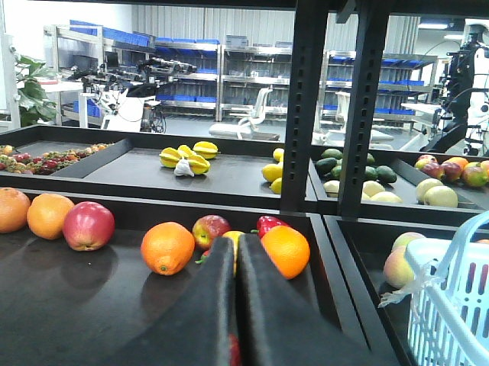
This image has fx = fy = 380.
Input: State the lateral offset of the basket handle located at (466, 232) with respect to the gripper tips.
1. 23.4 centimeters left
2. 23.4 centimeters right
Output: 2
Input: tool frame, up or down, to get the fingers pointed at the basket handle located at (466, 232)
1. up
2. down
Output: 2
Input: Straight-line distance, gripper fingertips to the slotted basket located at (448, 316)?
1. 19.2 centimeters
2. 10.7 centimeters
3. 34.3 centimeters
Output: 3
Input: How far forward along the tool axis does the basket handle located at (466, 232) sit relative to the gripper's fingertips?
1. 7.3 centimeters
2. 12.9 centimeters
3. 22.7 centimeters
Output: 3
